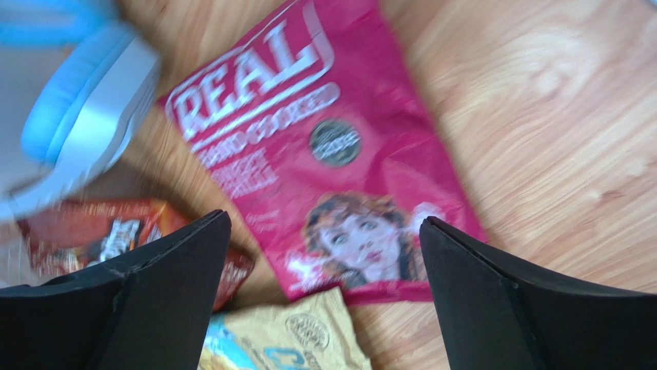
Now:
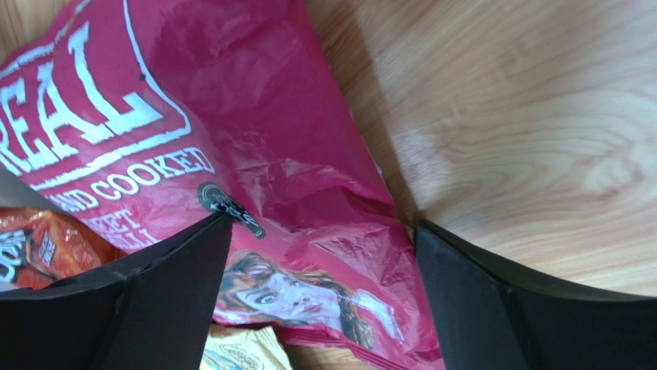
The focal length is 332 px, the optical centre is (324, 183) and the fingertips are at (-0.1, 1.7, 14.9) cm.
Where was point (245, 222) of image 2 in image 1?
[343, 148]
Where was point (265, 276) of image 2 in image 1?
[342, 218]
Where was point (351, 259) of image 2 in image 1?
[410, 170]
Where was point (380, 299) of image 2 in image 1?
[430, 206]
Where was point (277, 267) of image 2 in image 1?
[357, 199]
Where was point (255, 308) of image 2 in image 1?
[329, 251]
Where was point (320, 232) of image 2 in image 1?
[391, 148]
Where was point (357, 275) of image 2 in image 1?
[414, 185]
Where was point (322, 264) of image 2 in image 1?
[389, 184]
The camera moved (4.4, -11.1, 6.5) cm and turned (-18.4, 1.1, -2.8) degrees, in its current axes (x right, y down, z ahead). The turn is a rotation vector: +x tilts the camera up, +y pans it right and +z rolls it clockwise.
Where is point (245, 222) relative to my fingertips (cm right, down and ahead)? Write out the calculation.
Same point in image 1: (343, 148)
Lens distortion: small
With the camera's turn undone = (343, 148) rotated by (18.4, -1.1, 2.8) degrees = (343, 33)
Parallax in y = 33 - 222 = -189 px
Pixels from centre = 33 - 183 = -150 px
Depth = (focal length × move down - pixels from centre × move ahead) / parallax = (332 × (-11.1) - (-150) × 6.5) / (-189) = (-3685.2 - (-975)) / (-189) = -2710.2 / (-189) = 14.3 cm
Right of the camera = (x - centre x) × depth / focal length = (245 - 324) × 14.3 / 332 = -3.4 cm
Down from the camera = (y - centre y) × depth / focal length = (222 - 183) × 14.3 / 332 = 1.7 cm
Offset = (right, down, depth) - fingertips = (-3.4, 1.7, 14.3) - (-0.1, 1.7, 14.9) = (-3.3, 0.0, -0.6) cm
Is that point where the fingertips would close? maybe
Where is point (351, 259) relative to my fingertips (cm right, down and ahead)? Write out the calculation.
Same point in image 1: (410, 170)
Lens distortion: small
With the camera's turn undone = (410, 170) rotated by (18.4, -1.1, 2.8) degrees = (412, 63)
Parallax in y = 63 - 259 = -196 px
Pixels from centre = 63 - 183 = -120 px
Depth = (focal length × move down - pixels from centre × move ahead) / parallax = (332 × (-11.1) - (-120) × 6.5) / (-196) = (-3685.2 - (-780)) / (-196) = -2905.2 / (-196) = 14.8 cm
Right of the camera = (x - centre x) × depth / focal length = (351 - 324) × 14.8 / 332 = 1.2 cm
Down from the camera = (y - centre y) × depth / focal length = (259 - 183) × 14.8 / 332 = 3.4 cm
Offset = (right, down, depth) - fingertips = (1.2, 3.4, 14.8) - (-0.1, 1.7, 14.9) = (1.3, 1.7, -0.1) cm
Is that point where the fingertips would close? yes
